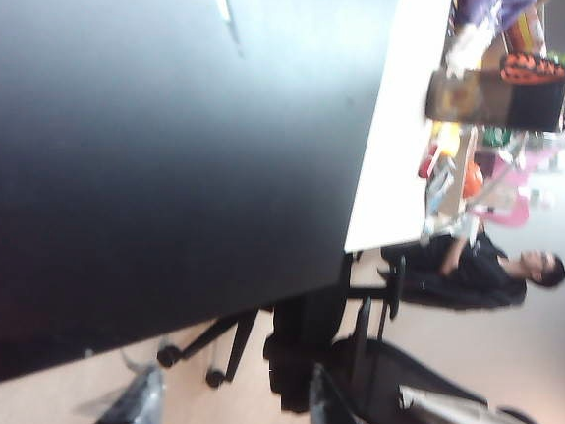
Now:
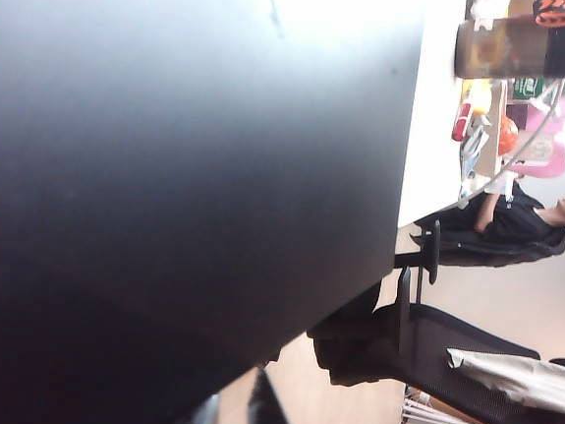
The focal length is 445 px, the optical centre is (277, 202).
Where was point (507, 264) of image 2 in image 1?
[468, 309]
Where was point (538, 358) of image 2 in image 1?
[486, 405]
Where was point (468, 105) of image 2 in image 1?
[435, 146]
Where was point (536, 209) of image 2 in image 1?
[499, 259]
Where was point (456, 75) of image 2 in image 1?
[426, 115]
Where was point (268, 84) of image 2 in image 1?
[225, 90]
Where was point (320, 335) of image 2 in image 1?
[276, 359]
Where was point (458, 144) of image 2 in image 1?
[424, 181]
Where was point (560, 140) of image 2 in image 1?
[523, 192]
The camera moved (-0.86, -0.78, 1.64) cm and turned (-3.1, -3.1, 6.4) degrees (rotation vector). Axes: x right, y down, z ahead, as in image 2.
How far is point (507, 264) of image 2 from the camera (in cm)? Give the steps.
In image 1: (468, 309)
Lens distortion: small
With the camera's turn undone = (468, 309) rotated by (3.1, 3.1, -6.4) degrees = (505, 263)
Disparity in x = 505 − 507 = -2 px, too small to triangulate
Estimated depth ≈ 298.3 cm
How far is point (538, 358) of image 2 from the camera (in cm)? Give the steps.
In image 1: (486, 405)
Lens distortion: small
With the camera's turn undone = (486, 405) rotated by (3.1, 3.1, -6.4) degrees = (532, 356)
Disparity in x = 532 − 538 = -6 px, too small to triangulate
Estimated depth ≈ 145.4 cm
